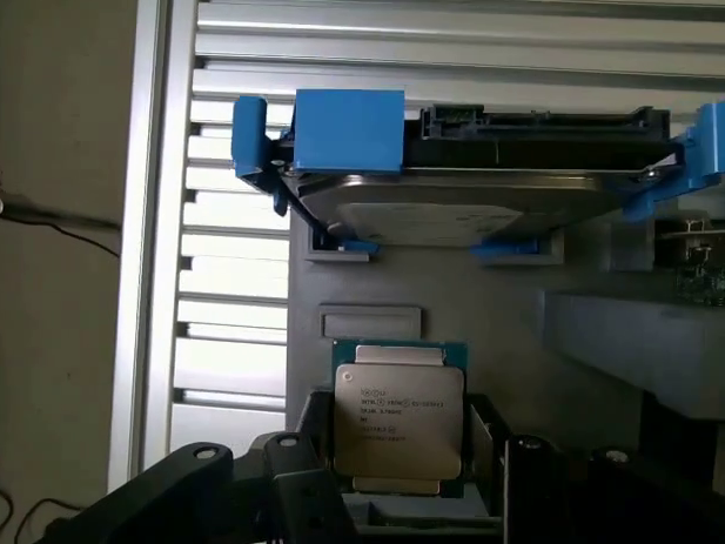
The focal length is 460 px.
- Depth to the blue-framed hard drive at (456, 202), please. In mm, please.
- Looks like 136 millimeters.
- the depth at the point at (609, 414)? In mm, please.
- 250 millimeters.
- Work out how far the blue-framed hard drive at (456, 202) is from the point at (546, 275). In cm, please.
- About 14.2 centimeters apart.
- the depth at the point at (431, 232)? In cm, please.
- 20.1 centimeters, roughly.
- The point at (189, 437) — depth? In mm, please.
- The camera is 271 millimeters from the point at (189, 437).
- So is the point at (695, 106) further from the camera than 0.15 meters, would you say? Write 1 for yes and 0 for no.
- 1
